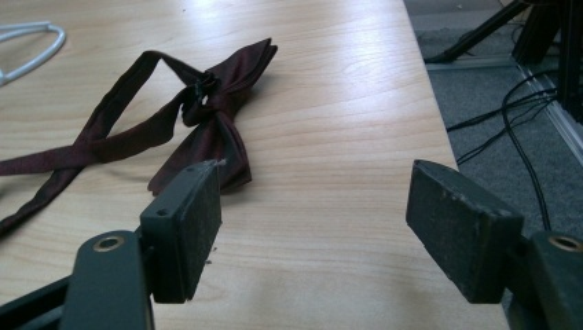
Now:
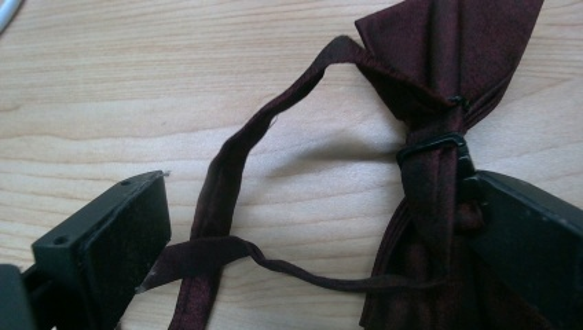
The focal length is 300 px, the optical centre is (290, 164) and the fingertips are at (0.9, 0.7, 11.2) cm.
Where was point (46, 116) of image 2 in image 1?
[17, 112]
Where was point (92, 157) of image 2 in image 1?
[32, 129]
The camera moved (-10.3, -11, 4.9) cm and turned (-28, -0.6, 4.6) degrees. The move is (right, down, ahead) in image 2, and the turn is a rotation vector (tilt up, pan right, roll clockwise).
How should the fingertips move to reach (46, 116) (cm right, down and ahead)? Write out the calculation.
In image 1: (17, 112)
Lens distortion: small
Corrected for the turn = (17, 112) rotated by (28, 0.6, -4.6) degrees = (-47, -37)
Disparity in y = -37 - 116 = -153 px
Pixels from centre = -37 - 164 = -201 px
Depth = (focal length * move down - pixels from centre * move ahead) / disparity = (300 * (-11) - (-201) * 4.9) / (-153) = (-3300 - (-984.9)) / (-153) = -2315.1 / (-153) = 15.1 cm
Right of the camera ~ -12.5 cm
Down from the camera ~ -2.5 cm
Offset = (right, down, depth) - fingertips = (-12.5, -2.5, 15.1) - (0.9, 0.7, 11.2) = (-13.4, -3.2, 3.9) cm
Between the fingers? no
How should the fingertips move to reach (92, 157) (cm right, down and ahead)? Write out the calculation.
In image 1: (32, 129)
Lens distortion: small
Corrected for the turn = (32, 129) rotated by (28, 0.6, -4.6) degrees = (-18, -15)
Disparity in y = -15 - 157 = -172 px
Pixels from centre = -15 - 164 = -179 px
Depth = (focal length * move down - pixels from centre * move ahead) / disparity = (300 * (-11) - (-179) * 4.9) / (-172) = (-3300 - (-877.1)) / (-172) = -2422.9 / (-172) = 14.1 cm
Right of the camera = (x - centre x) * depth / focal length = (92 - 290) * 14.1 / 300 = -9.3 cm
Down from the camera = (y - centre y) * depth / focal length = (157 - 164) * 14.1 / 300 = -0.3 cm
Offset = (right, down, depth) - fingertips = (-9.3, -0.3, 14.1) - (0.9, 0.7, 11.2) = (-10.2, -1.0, 2.9) cm
Between the fingers? no
